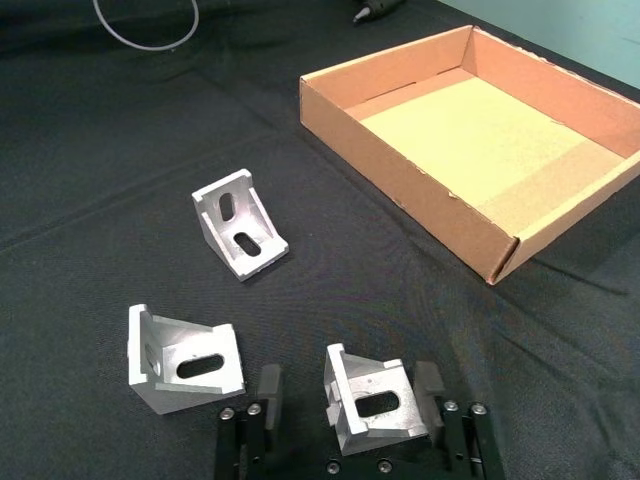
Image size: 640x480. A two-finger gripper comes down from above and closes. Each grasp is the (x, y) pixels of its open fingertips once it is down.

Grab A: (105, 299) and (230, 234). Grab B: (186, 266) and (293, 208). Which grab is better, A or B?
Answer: B

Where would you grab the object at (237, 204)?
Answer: [[200, 260], [281, 212]]

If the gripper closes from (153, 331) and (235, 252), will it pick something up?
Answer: No

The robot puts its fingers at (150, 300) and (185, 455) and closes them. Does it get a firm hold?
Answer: Yes

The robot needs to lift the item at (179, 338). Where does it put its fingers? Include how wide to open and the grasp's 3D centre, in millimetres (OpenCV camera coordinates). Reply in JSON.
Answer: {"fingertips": [[173, 310], [179, 430]], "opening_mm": 58, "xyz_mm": [-66, 57, 180]}

